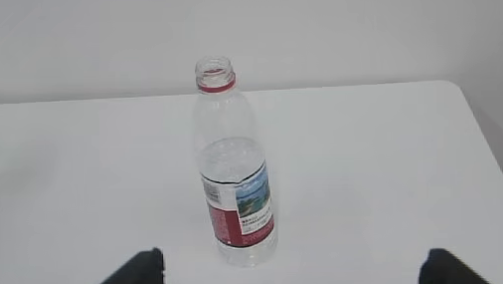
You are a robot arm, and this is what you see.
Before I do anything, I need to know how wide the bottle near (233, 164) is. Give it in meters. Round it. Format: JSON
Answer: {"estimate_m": 0.06}
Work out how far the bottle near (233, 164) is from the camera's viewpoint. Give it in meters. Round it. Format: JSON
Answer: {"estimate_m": 0.41}
